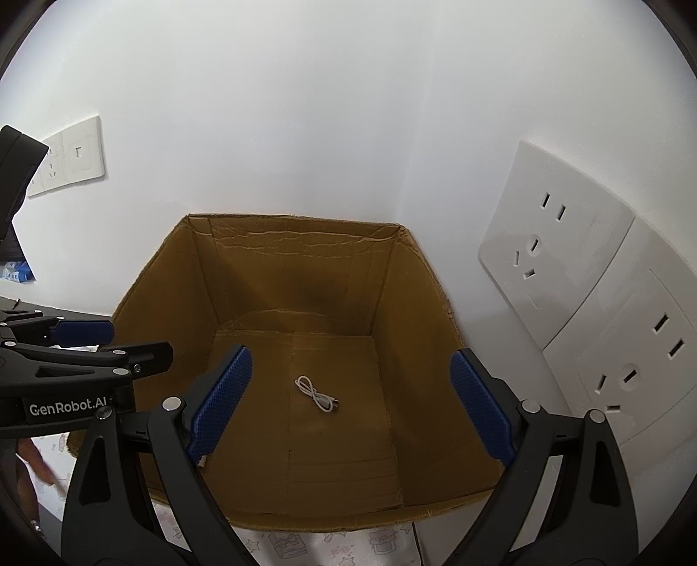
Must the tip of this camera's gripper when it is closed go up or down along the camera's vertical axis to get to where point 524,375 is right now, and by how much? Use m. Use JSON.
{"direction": "down", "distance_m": 0.022}

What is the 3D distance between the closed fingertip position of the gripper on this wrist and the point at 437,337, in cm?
11.8

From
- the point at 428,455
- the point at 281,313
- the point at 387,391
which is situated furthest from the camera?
the point at 281,313

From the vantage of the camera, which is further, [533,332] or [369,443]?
[369,443]

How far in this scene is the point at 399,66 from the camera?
0.215 m

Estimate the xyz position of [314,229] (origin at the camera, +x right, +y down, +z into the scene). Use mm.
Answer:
(-43, -54, 313)

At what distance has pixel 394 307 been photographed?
1.096 ft

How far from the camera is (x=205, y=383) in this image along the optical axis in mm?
78

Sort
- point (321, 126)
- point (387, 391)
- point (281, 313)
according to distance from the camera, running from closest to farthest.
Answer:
point (321, 126) < point (387, 391) < point (281, 313)

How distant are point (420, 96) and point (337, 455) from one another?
0.429m

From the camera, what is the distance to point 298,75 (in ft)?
0.695

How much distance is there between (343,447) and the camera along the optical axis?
28.5 centimetres

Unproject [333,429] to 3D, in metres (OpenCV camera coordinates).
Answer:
(-0.022, 0.199, 0.304)

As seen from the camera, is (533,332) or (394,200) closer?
(533,332)

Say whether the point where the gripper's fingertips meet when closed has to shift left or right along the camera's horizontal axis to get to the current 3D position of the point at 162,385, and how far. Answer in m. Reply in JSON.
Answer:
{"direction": "left", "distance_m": 0.195}

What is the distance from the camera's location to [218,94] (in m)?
0.208

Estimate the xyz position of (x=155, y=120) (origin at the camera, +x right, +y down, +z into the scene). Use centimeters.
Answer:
(-22.0, -17.5, 20.5)

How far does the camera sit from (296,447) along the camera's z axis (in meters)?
0.279

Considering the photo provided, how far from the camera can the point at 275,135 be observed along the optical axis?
9.89 inches

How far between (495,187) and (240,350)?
177 mm

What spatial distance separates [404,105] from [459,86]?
81 mm

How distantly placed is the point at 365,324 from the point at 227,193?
0.914 feet

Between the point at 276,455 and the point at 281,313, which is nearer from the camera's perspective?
the point at 276,455

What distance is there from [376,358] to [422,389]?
6.64 inches

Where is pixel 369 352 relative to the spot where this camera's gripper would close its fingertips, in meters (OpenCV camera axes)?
(0.028, 0.085, 0.281)

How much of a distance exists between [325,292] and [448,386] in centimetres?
22.5

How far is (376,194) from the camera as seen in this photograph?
1.033 feet
